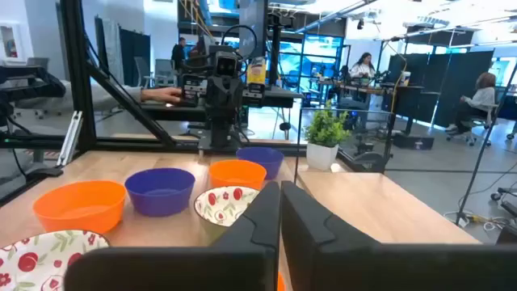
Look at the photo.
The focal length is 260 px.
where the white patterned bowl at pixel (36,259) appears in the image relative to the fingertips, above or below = below
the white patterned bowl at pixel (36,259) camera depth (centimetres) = 28.2
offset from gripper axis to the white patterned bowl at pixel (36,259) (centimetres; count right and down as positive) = (-24.8, 15.5)
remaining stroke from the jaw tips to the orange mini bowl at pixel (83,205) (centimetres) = 27.5
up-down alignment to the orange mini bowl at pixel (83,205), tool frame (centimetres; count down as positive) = 18.5
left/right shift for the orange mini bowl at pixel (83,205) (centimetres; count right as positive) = -29.6
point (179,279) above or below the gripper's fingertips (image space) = below
